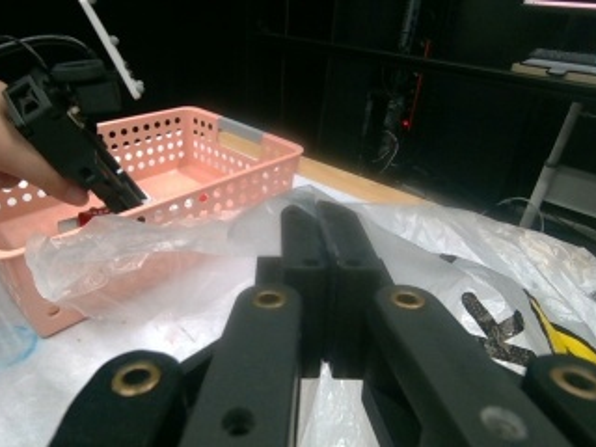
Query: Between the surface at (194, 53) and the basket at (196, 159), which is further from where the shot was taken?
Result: the surface at (194, 53)
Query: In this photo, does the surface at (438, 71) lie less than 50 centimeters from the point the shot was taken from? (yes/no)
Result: no
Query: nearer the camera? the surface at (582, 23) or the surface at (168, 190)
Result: the surface at (168, 190)
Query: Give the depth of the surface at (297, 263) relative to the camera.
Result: ~8.3 centimeters
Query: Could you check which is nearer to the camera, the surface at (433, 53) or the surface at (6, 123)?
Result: the surface at (6, 123)
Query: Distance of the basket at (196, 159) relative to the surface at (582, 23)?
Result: ~175.7 centimeters
